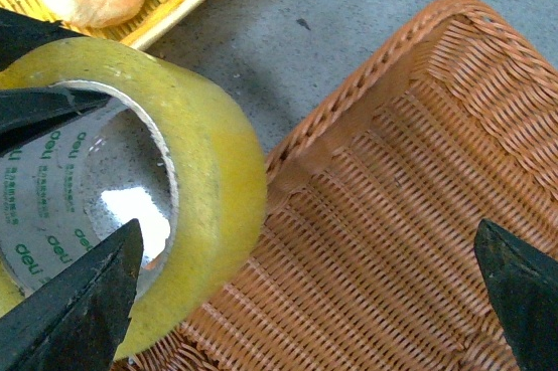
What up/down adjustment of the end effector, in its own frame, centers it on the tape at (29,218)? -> Down by 3.4 cm
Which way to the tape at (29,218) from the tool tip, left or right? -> Left
